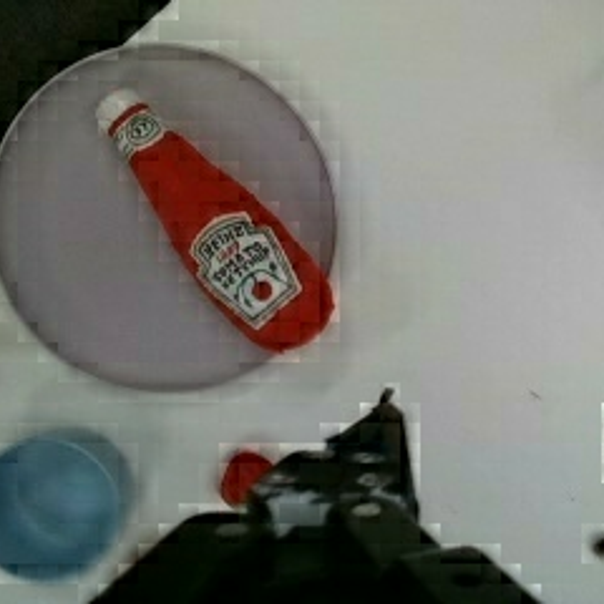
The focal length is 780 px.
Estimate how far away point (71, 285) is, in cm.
57.6
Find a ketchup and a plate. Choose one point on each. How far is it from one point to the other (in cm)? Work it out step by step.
Ketchup: at (215, 242), depth ≈ 53.2 cm
Plate: at (56, 290), depth ≈ 57.4 cm
Gap in the image plane ≈ 12.9 cm
Depth gap = 57.4 − 53.2 = 4.2 cm
Total distance = √(gap in the image plane² + depth gap²) = √(12.9² + 4.2²) = 13.6 cm
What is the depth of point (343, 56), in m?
0.584
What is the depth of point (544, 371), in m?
0.587
